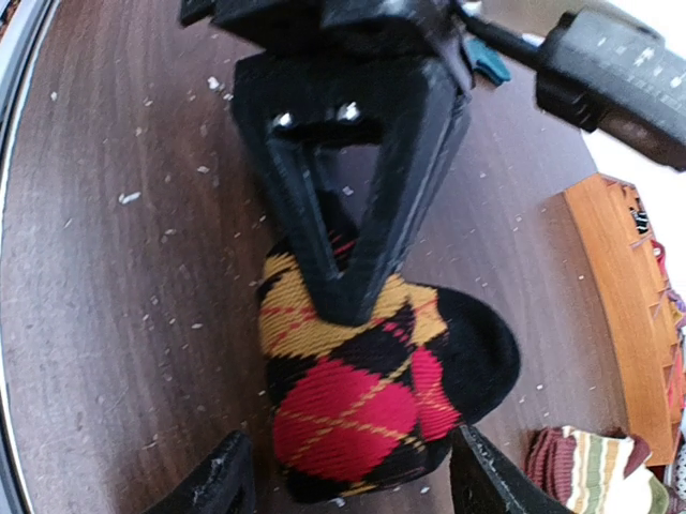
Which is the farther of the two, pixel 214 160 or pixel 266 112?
pixel 214 160

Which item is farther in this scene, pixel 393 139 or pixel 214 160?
pixel 214 160

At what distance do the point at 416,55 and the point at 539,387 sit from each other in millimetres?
224

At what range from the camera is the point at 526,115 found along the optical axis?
0.375 m

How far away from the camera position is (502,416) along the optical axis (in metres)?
0.184

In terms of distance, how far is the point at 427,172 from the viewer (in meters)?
0.096

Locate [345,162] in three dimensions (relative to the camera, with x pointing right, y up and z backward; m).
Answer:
(-0.001, 0.048, -0.185)

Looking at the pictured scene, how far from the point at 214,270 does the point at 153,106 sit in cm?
8.1

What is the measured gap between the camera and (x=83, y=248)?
0.105m

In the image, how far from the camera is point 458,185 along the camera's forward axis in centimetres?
23.4

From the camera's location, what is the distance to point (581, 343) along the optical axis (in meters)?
0.266

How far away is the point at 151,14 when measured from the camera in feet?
0.498

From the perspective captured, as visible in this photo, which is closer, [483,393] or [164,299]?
[164,299]

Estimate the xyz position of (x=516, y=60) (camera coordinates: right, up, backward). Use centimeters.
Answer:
(4.6, 5.3, -8.3)

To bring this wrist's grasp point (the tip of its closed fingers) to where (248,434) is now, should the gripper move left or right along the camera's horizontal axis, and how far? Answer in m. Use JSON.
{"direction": "left", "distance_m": 0.037}

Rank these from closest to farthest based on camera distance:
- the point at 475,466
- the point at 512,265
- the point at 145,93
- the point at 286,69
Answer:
the point at 475,466 → the point at 286,69 → the point at 145,93 → the point at 512,265

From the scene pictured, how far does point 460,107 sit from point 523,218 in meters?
0.200

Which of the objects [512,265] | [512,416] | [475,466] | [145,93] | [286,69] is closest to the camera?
[475,466]

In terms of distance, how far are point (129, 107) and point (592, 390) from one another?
38.1 centimetres

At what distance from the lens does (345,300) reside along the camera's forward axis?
108 millimetres

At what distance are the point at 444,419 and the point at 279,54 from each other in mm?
144

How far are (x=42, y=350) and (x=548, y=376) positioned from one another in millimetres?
282

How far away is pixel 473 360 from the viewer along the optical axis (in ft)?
0.493

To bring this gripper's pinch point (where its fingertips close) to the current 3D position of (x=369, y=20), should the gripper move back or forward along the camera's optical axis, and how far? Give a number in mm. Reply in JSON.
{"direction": "back", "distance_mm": 31}

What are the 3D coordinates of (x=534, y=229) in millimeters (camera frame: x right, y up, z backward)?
(155, 20, -275)

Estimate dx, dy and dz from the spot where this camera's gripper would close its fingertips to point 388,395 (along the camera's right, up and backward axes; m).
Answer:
(0.010, 0.014, -0.007)

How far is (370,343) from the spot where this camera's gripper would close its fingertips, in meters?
0.032
